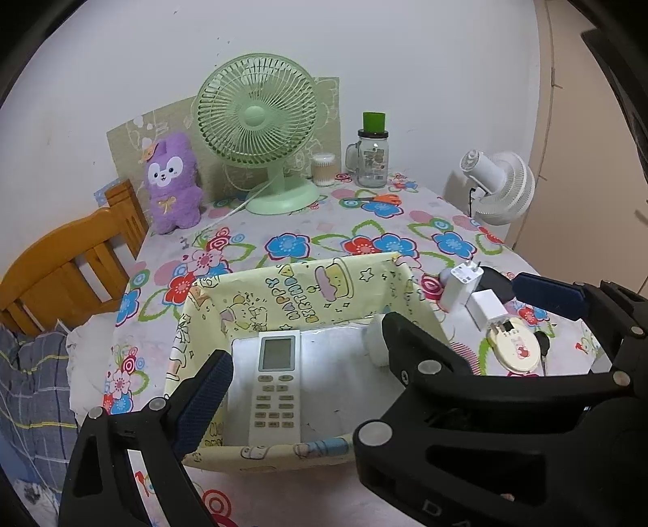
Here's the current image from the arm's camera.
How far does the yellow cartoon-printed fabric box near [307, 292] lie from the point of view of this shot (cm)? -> 23.4 cm
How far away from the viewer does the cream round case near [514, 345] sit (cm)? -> 23.6 cm
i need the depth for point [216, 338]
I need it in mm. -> 220 mm
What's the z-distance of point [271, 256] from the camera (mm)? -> 389 mm
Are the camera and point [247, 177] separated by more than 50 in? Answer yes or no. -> No
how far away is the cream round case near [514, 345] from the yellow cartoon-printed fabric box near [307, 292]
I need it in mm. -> 259 mm
